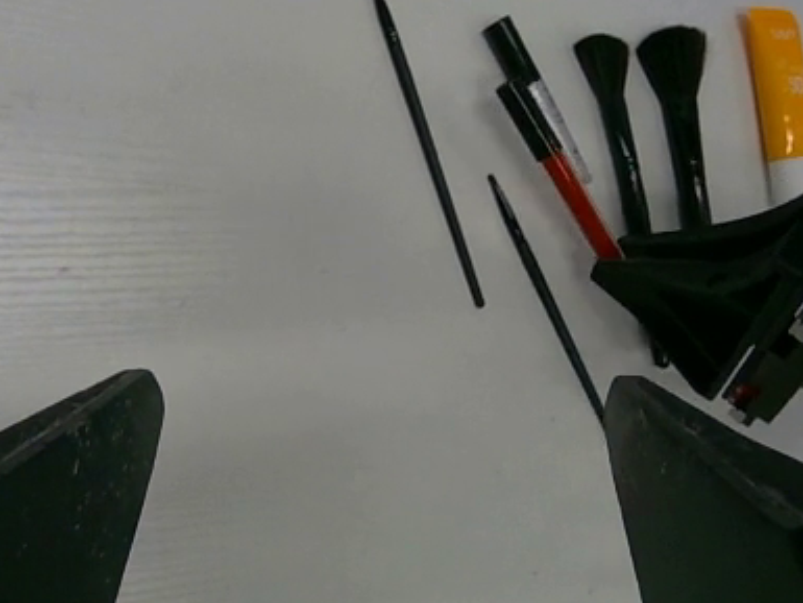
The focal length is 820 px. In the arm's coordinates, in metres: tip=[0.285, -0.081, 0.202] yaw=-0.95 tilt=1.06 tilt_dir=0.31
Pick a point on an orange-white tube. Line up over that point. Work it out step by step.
Orange-white tube: pixel (776, 84)
Spot straight below the gripper: (168, 379)
Error right in the image ≈ 0.328 m
Error up in the image ≈ 0.166 m
Image right, in the arm's axes = (cos(yaw), sin(yaw)) = (cos(-0.95), sin(-0.95)) = (0.582, -0.813)
Image up, in the arm's axes = (-sin(yaw), cos(yaw)) = (0.813, 0.582)
Move = error right · image right + error up · image up = 0.328 · (0.582, -0.813) + 0.166 · (0.813, 0.582) = (0.326, -0.170) m
Target = tip + move = (0.285, -0.081) + (0.326, -0.170) = (0.611, -0.251) m
Distance to move = √(0.326² + (-0.170)²) = 0.368 m
Lined up to begin with (within 0.02 m)? 0.368 ≥ 0.02, so no
